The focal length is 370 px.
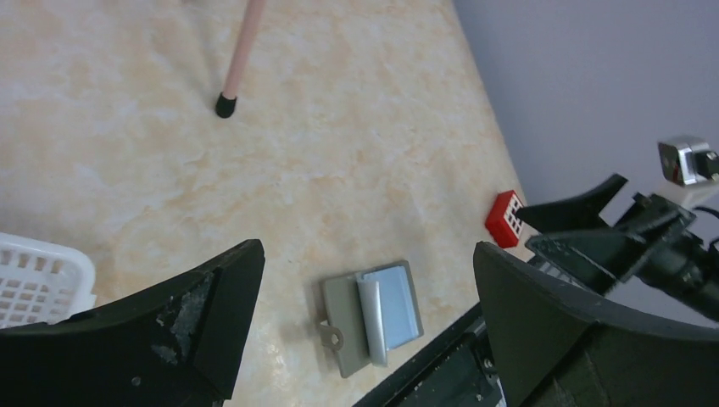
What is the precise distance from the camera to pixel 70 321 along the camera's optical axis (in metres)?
0.070

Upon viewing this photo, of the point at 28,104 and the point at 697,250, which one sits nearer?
the point at 28,104

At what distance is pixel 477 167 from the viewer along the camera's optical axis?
702 mm

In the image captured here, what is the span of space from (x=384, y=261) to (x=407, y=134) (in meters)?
0.216

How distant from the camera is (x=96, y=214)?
30.3 centimetres

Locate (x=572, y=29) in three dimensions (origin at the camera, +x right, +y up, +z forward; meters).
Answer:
(0.402, 0.339, 0.704)

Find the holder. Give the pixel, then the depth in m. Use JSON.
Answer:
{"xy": [373, 314], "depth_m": 0.410}

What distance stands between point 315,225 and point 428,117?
31.6 centimetres

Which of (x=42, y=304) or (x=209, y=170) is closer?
(x=42, y=304)

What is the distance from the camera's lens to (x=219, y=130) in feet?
1.279

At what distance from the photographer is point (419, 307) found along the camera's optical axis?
1.680 ft

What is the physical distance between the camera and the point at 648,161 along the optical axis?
671 millimetres

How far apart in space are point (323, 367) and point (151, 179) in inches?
10.26

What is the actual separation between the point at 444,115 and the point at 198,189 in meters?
0.464

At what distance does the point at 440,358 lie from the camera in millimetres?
517

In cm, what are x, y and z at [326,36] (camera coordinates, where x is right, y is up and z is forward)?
(-5.7, 24.0, 52.6)

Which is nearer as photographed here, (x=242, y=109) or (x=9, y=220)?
(x=9, y=220)

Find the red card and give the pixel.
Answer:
(507, 217)

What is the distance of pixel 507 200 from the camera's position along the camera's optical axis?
687 millimetres
